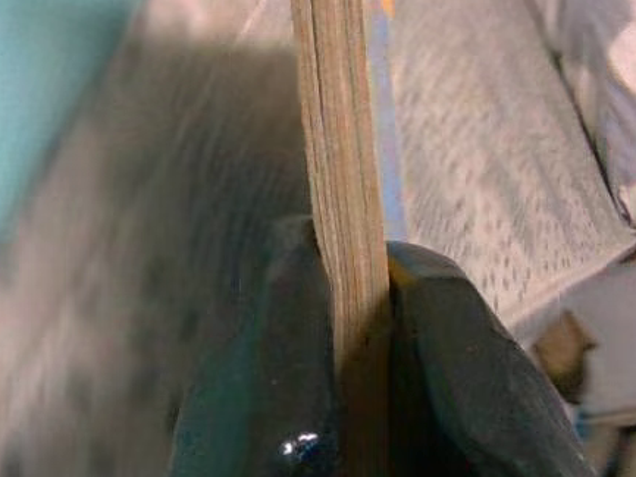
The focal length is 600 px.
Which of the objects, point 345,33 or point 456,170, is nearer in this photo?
point 345,33

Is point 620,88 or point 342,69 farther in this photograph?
point 620,88

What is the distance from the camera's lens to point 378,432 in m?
0.081

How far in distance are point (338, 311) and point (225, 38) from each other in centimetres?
13.8

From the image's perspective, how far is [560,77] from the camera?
71.4 cm

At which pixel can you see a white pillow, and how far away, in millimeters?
(617,88), 731 millimeters

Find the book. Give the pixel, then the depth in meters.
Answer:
(341, 132), 0.078 meters

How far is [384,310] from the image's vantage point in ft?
0.261

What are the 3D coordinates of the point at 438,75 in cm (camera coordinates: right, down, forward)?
(7.0, -9.5, 34.5)

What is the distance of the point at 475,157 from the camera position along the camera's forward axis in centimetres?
34.7

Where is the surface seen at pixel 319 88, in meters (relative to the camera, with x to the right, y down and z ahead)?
(0.000, -0.020, 0.079)

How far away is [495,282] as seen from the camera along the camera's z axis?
315 millimetres

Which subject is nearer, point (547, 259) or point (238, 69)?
point (238, 69)

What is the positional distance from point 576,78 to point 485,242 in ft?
1.737

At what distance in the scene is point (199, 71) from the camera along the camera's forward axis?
0.583ft

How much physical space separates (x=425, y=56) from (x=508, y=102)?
143 millimetres

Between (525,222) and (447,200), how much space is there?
0.355 feet

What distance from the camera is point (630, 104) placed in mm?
729

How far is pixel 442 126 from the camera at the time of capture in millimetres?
322
